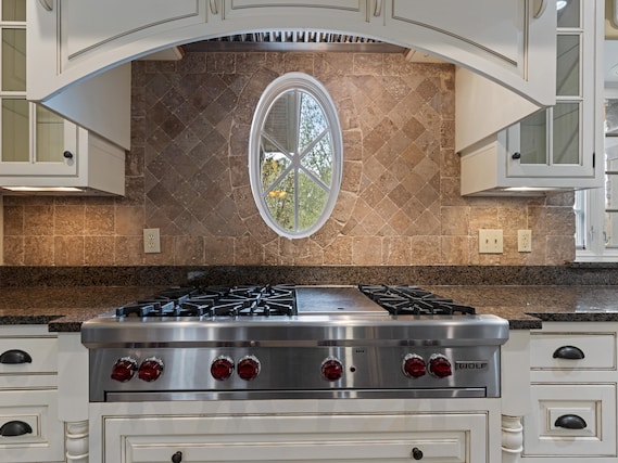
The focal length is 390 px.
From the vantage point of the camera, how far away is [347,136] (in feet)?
6.53

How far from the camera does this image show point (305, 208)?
7.11 feet

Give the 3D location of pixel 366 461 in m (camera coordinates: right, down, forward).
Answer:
(0.17, 0.68, 1.17)

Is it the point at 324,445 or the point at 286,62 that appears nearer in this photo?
the point at 324,445

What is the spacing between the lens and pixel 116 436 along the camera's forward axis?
1.12 metres

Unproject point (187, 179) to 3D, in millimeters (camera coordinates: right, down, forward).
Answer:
(-609, -260, 1934)

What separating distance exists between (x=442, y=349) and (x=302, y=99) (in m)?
1.51

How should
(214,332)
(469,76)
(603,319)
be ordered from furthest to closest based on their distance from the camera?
1. (469,76)
2. (603,319)
3. (214,332)

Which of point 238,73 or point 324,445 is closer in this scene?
point 324,445

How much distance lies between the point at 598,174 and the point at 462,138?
567mm

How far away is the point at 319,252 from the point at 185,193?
73 centimetres

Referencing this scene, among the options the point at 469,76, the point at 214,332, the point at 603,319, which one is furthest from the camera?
the point at 469,76

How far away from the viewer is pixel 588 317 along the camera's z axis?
132 cm

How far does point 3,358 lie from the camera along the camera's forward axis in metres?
1.22

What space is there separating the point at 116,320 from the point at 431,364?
93 centimetres

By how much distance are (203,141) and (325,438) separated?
4.74 ft

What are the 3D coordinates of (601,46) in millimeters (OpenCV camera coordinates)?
(1222, -779, 1692)

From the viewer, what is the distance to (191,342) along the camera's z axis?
1119 millimetres

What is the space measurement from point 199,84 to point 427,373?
1.66 meters

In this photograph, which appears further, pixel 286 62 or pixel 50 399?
pixel 286 62

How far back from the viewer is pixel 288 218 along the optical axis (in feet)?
7.06

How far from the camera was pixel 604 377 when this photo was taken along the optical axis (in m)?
1.32

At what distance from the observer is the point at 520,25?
126cm
